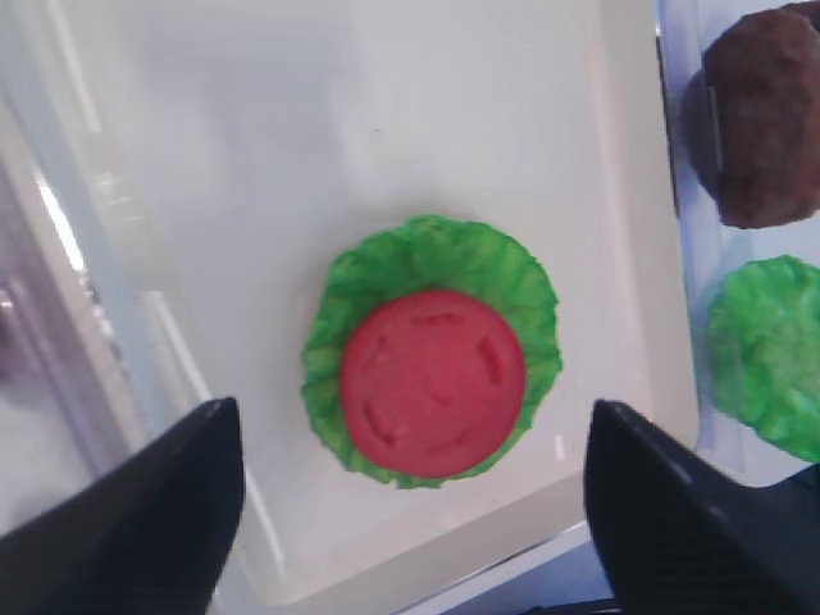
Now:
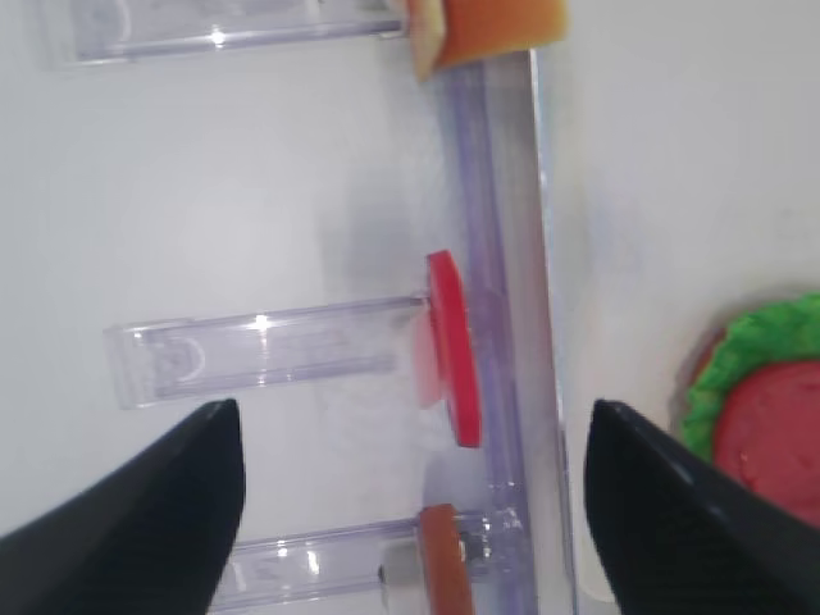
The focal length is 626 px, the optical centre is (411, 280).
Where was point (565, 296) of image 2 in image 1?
[135, 270]
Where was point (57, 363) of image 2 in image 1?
out of view
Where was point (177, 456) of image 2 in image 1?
on the gripper
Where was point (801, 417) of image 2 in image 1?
[424, 352]
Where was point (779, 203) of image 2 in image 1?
[366, 122]
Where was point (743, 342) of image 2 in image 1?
[349, 285]
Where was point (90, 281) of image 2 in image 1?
out of view
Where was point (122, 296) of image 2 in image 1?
out of view
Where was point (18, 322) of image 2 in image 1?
out of view
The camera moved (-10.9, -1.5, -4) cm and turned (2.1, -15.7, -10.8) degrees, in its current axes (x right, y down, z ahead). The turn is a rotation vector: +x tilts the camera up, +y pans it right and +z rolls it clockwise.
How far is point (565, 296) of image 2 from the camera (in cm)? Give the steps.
Match in image 1: (135, 270)
Lens distortion: small
Without the rotation = (135, 270) rotated by (-2.1, 15.7, 10.8) degrees = (325, 261)
Shift in x = 325 - 565 = -240 px
Pixels from centre = 325 - 411 = -86 px
Depth = (focal length · move right - pixels from centre · move ahead) / shift = (626 · (-10.9) - (-86) · (-4)) / (-240) = (-6823.4 - 344) / (-240) = -7167.4 / (-240) = 29.9 cm
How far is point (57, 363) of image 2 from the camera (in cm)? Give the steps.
Match in image 1: out of view, so can't triangulate
Depth ≈ 29.0 cm
